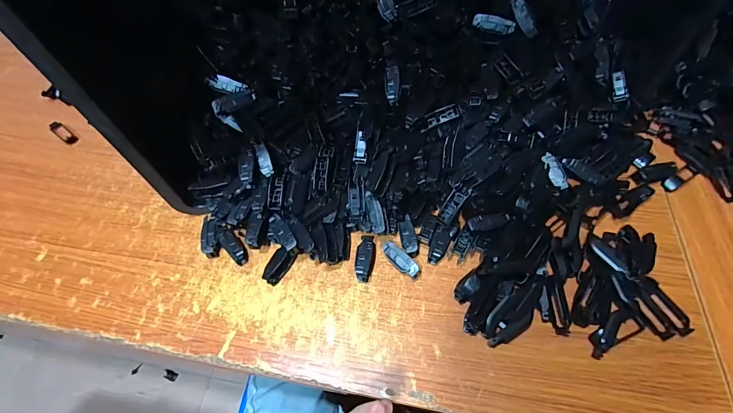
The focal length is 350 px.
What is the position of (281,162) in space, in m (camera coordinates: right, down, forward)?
(-0.099, -0.051, 0.406)

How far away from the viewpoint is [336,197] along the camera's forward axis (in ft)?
1.265

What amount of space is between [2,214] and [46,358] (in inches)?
28.42

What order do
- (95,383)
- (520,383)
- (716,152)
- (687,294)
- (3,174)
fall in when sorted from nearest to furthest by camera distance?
(520,383)
(687,294)
(716,152)
(3,174)
(95,383)

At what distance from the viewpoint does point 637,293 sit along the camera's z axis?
1.122ft

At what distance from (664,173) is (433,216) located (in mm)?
282

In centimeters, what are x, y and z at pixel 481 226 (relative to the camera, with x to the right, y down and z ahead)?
(12.0, 2.1, 36.5)

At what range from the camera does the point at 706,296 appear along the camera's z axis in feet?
1.133

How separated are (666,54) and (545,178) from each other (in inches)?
7.69

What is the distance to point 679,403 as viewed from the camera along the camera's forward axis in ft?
0.984

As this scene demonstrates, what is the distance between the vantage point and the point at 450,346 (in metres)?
0.334

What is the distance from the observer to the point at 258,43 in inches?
15.23

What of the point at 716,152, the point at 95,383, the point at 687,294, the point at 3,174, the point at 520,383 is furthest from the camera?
the point at 95,383

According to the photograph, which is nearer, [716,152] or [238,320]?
[238,320]

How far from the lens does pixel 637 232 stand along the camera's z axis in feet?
1.217

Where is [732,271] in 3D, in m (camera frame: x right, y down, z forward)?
(0.376, 0.067, 0.358)

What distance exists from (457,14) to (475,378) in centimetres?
38.6

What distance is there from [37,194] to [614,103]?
74.6cm

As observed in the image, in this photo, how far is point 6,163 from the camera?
48.6cm

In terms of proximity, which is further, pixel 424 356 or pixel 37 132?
pixel 37 132

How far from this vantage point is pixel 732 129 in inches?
16.85

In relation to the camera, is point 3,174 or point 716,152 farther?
point 3,174

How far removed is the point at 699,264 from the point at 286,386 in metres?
0.502
